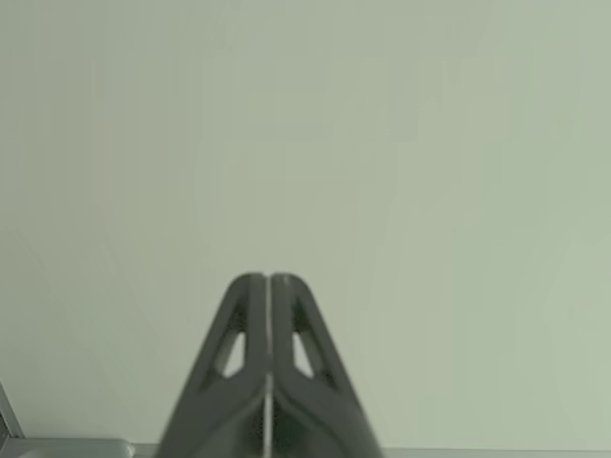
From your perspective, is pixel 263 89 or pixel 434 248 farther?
pixel 434 248

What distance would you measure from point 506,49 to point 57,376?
2.117 ft

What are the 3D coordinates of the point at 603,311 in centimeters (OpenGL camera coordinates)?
(32.0, -8.9, -71.2)

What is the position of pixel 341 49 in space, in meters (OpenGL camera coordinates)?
(0.031, 0.154, -0.561)

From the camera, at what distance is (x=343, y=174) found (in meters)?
0.629

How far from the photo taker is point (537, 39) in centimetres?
54.8

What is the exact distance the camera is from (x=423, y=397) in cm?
80.9

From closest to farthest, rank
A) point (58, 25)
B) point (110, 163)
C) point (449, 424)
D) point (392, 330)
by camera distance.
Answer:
point (58, 25)
point (110, 163)
point (392, 330)
point (449, 424)

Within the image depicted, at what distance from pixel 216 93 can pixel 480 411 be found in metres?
0.518

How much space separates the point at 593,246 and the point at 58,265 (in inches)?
22.13

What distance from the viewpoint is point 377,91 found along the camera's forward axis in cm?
58.0

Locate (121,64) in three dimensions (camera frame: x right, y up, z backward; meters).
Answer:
(-0.163, 0.149, -0.572)

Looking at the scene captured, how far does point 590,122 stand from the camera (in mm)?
586

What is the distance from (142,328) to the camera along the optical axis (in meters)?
0.757

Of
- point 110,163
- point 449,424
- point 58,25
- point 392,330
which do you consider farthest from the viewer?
point 449,424

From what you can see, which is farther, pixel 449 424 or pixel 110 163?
pixel 449 424

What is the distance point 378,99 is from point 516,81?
11.6 centimetres

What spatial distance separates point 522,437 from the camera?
0.846 m

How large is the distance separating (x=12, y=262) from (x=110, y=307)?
12.2 centimetres

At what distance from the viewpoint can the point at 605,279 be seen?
68.6 cm

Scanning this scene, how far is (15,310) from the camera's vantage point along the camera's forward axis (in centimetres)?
74.3

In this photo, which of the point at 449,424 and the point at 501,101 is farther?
the point at 449,424

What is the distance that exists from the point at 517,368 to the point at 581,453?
19.4 centimetres
